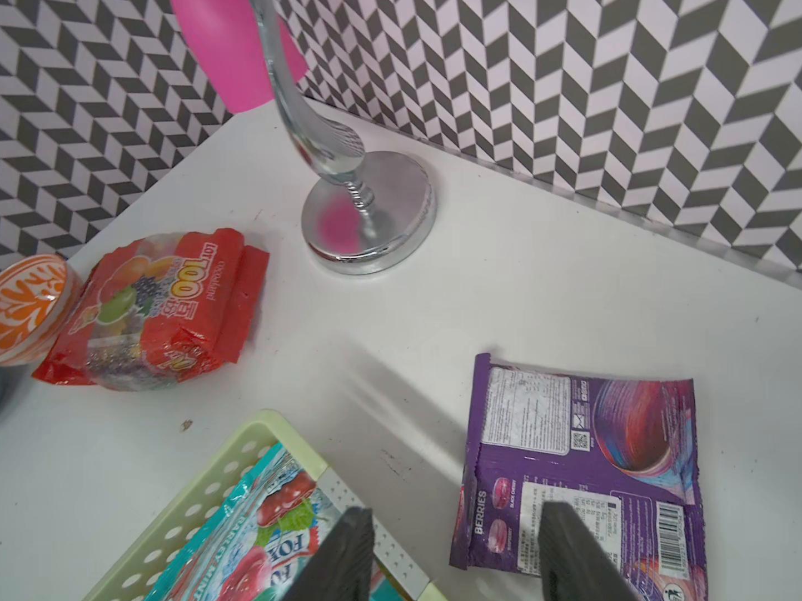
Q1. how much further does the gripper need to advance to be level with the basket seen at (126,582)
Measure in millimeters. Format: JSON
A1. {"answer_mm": 73}

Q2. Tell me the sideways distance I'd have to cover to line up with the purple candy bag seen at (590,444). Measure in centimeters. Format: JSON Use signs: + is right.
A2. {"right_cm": 11.3}

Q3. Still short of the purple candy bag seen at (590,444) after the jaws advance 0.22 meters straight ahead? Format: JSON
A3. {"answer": false}

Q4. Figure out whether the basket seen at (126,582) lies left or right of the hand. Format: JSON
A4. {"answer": "left"}

